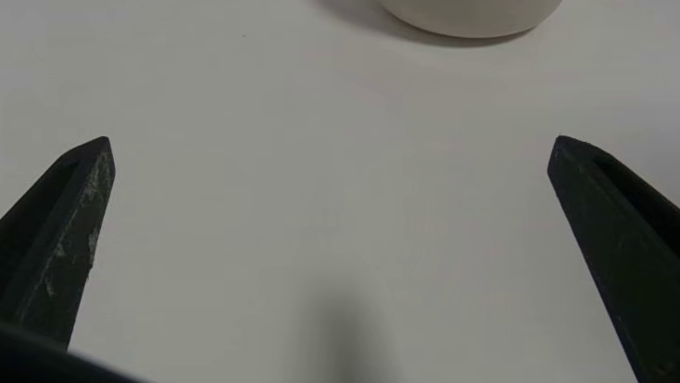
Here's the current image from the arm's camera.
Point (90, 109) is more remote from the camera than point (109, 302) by 6 centimeters.
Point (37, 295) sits 7 centimeters from the camera.
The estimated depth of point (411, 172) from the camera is 25 centimeters.
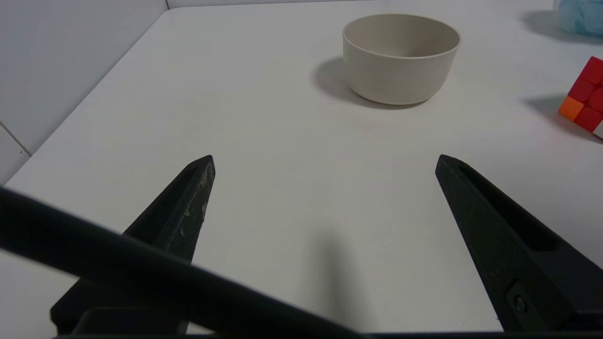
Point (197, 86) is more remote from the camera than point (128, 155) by 8 centimeters.
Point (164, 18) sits 51 centimeters from the camera.
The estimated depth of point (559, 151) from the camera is 25 centimeters.
